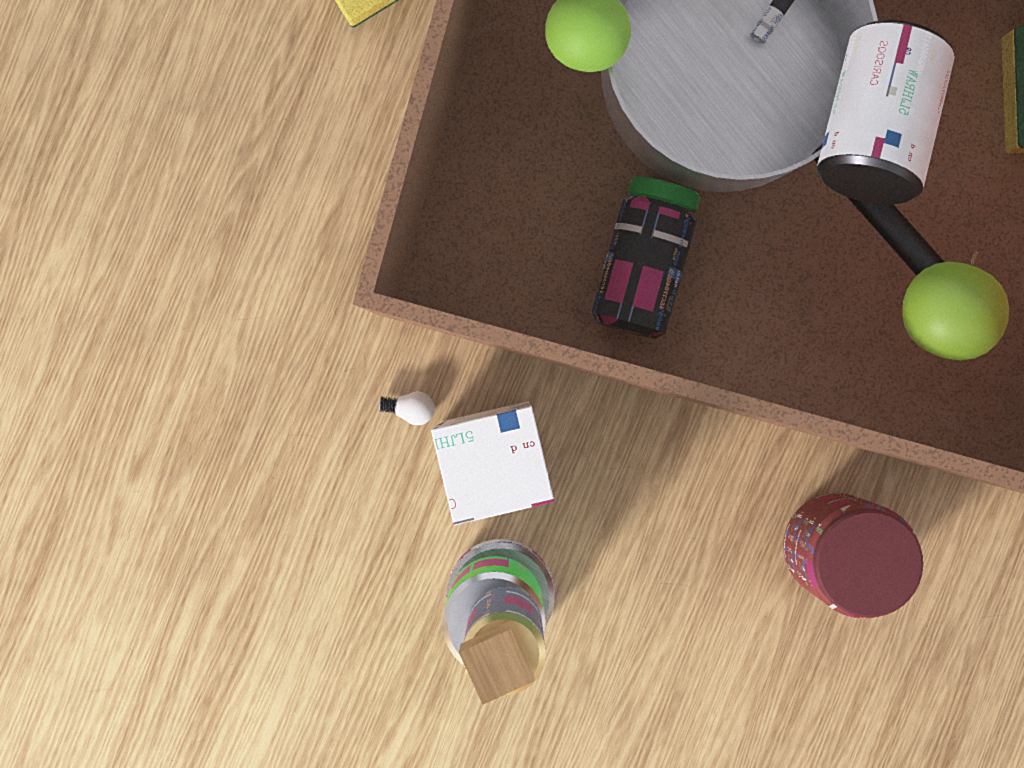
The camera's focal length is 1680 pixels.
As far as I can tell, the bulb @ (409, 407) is 1.32 metres from the camera.
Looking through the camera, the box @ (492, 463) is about 1.16 metres away.
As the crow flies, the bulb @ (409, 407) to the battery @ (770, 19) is 0.42 metres.
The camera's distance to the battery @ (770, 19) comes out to 1.32 metres.
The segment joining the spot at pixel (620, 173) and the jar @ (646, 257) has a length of 0.09 metres.
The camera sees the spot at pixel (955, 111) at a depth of 1.34 metres.
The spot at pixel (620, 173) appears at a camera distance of 1.34 metres.
